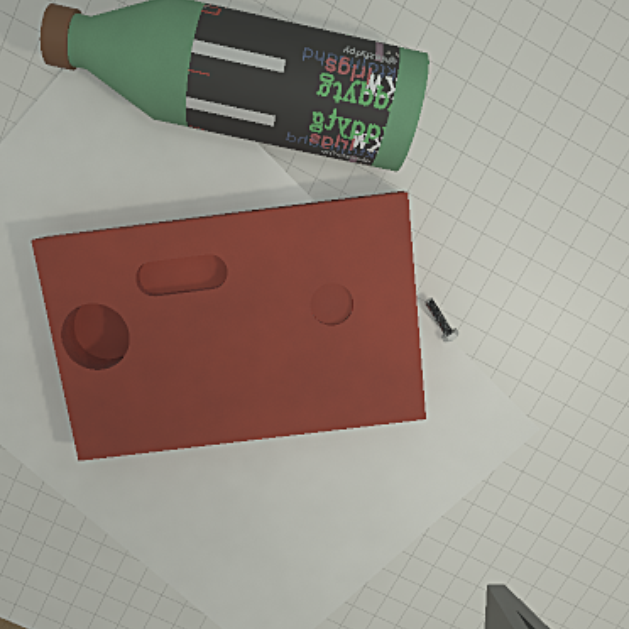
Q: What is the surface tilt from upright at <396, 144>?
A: 51 deg
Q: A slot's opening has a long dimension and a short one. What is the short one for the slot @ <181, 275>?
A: 0.8 in
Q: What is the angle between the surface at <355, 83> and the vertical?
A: 82 deg
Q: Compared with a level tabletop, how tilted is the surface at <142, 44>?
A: 24 deg
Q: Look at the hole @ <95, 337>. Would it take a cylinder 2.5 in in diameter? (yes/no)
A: No
